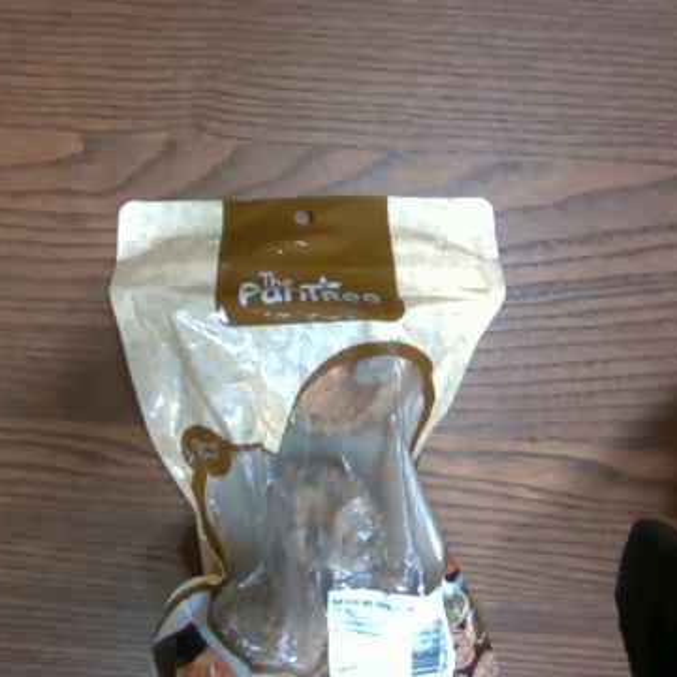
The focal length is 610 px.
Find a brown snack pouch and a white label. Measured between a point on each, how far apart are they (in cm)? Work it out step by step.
Brown snack pouch: at (307, 307), depth ≈ 22.7 cm
White label: at (390, 632), depth ≈ 22.9 cm
Difference across the image ≈ 12.6 cm
Depth difference = 22.9 − 22.7 = 0.2 cm
Distance = √(difference across the image² + depth difference²) = √(12.6² + 0.2²) = 12.6 cm
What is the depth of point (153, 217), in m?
0.256
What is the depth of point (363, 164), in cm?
25.9
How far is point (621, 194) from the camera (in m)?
0.259
